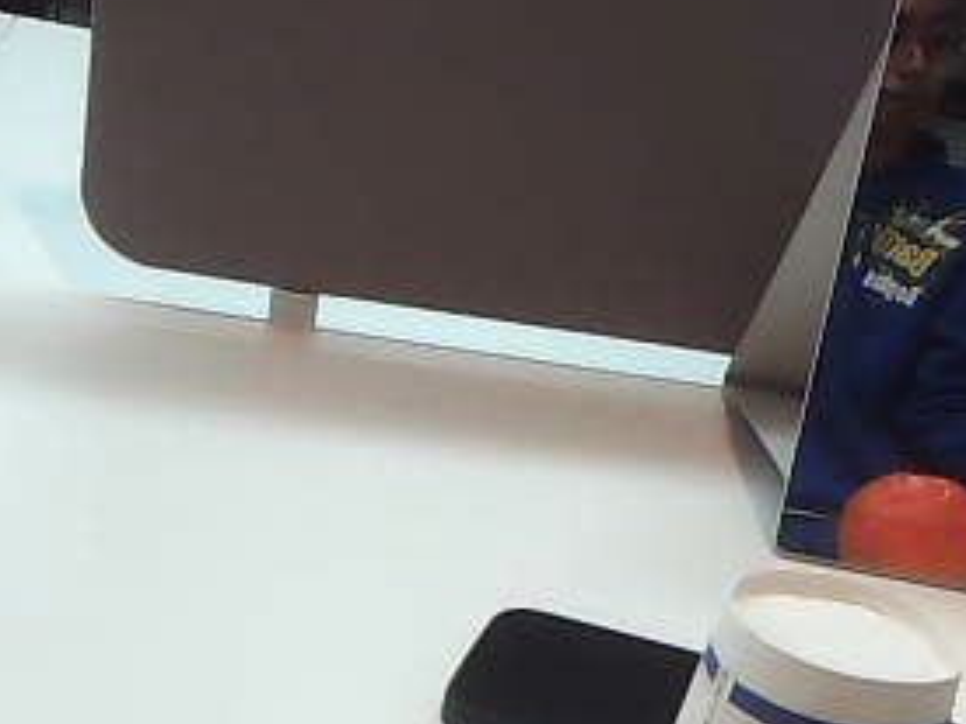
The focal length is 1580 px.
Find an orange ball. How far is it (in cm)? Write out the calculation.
Location: (922, 526)
Endpoints: (907, 570), (926, 478)
Span in the image = √((926 − 907)² + (570 − 478)²) = 94 px
Physical span ≈ 3.8 cm
Depth = focal length × physical span ÷ span in the image = 1580 × 3.8 ÷ 94 = 63.9 cm
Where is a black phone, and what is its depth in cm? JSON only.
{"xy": [572, 694], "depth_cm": 48.2}
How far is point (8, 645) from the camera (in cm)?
45.9
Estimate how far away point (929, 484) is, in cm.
64.4
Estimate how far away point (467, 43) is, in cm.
71.7
